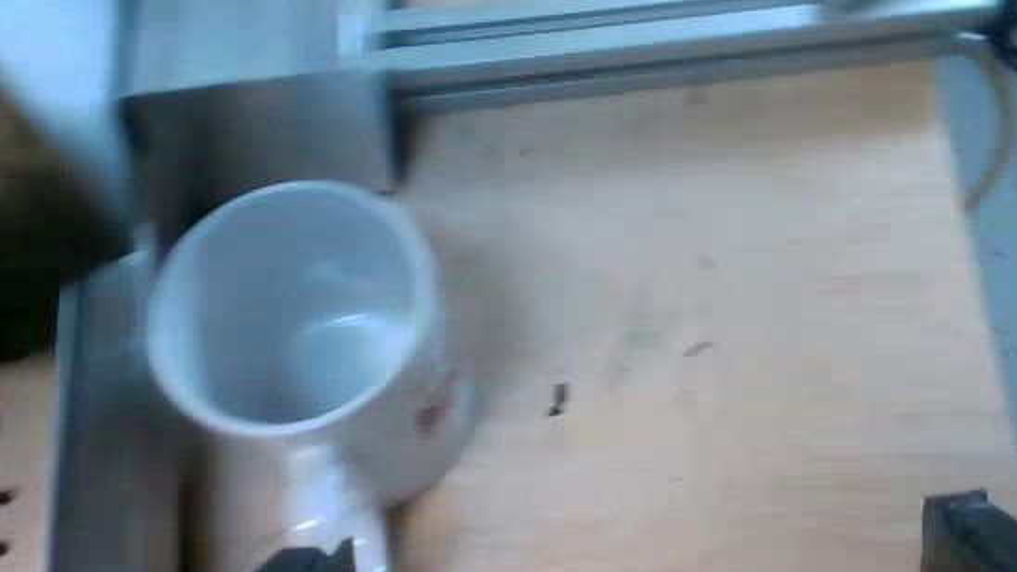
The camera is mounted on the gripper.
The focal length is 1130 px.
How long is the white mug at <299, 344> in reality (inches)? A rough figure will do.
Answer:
It's 5 in long.
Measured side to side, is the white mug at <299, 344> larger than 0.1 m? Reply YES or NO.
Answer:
NO.
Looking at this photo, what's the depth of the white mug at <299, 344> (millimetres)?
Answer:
The depth is 407 mm.
